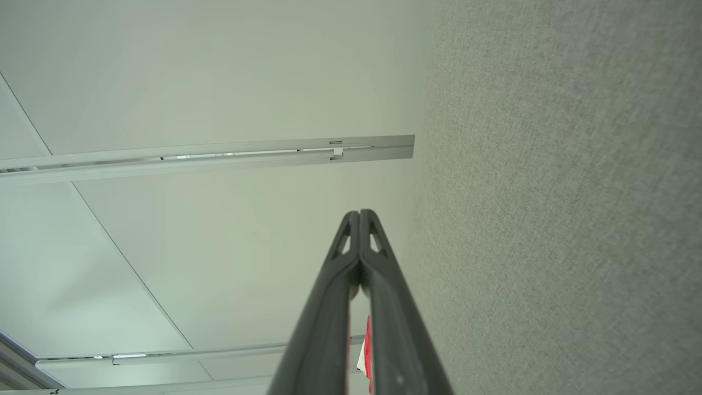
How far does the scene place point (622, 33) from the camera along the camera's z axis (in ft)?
0.355

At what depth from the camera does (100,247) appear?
860mm

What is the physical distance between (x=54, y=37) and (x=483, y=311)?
952 millimetres

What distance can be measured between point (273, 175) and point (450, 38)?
61.1 centimetres

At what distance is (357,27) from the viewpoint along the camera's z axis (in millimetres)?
587

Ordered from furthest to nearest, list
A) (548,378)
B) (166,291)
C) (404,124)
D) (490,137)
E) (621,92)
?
(166,291) → (404,124) → (490,137) → (548,378) → (621,92)

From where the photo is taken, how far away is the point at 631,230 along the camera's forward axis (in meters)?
0.112

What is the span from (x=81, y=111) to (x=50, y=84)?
0.273ft

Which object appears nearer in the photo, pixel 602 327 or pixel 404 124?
pixel 602 327

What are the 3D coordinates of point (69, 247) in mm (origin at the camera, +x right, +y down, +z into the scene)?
(-922, 163, 848)

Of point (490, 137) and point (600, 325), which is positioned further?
point (490, 137)

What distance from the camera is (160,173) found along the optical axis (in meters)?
0.746

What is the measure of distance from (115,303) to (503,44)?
1.407m

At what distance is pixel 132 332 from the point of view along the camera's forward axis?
44.23 inches

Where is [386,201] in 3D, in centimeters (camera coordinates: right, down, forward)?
(11.7, 1.2, 86.2)

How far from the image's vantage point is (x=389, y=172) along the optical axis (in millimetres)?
804

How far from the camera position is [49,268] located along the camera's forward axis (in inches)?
35.08

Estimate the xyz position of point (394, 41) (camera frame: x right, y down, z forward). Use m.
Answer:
(0.101, -0.353, 0.608)

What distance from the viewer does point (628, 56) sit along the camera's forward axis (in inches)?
4.22

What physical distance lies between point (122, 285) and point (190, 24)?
935 millimetres

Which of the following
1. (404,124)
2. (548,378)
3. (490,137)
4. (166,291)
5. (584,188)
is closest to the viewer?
(584,188)

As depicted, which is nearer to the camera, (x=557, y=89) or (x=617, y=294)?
(x=617, y=294)

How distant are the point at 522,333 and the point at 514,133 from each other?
13.7 centimetres
